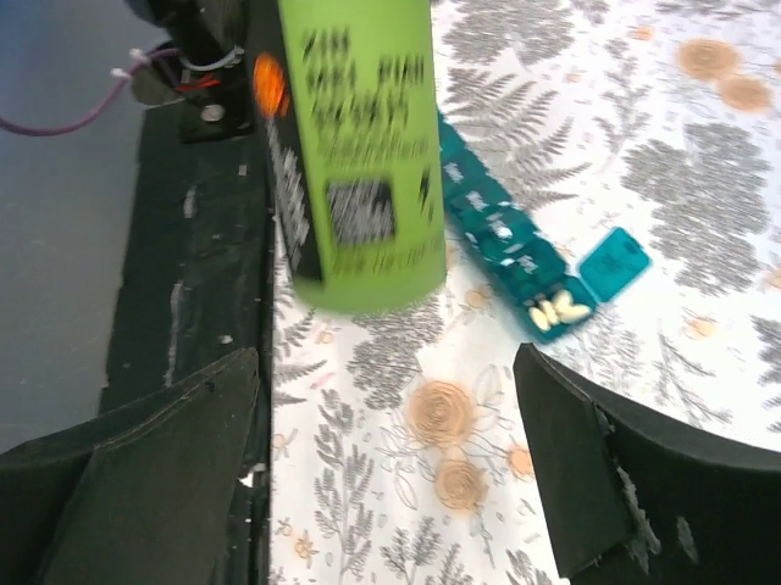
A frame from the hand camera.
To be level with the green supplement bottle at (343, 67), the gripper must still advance 0.026 m.
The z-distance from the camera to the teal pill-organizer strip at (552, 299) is 0.292 m.
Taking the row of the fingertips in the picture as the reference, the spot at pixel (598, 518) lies below it.
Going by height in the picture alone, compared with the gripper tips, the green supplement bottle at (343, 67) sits higher.
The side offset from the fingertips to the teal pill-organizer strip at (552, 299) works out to 0.099 m to the right.
